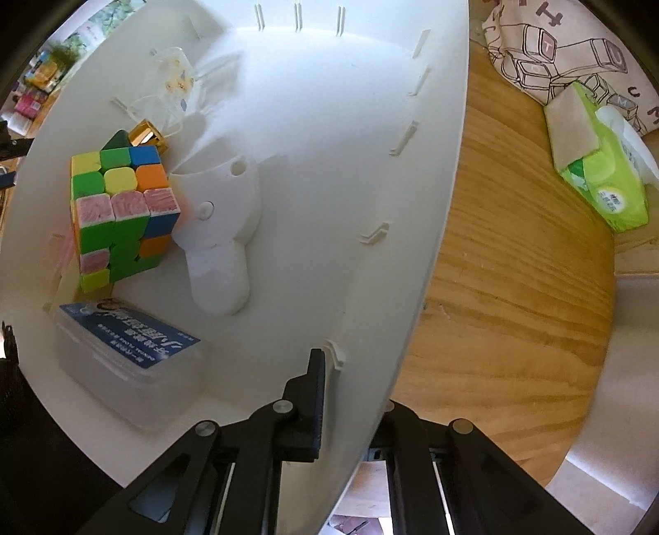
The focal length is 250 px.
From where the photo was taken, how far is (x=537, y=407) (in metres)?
0.176

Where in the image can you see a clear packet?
[177, 78]

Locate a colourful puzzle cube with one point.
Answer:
(120, 210)

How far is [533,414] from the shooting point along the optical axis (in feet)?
0.576

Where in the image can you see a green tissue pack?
(601, 165)

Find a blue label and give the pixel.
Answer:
(132,342)
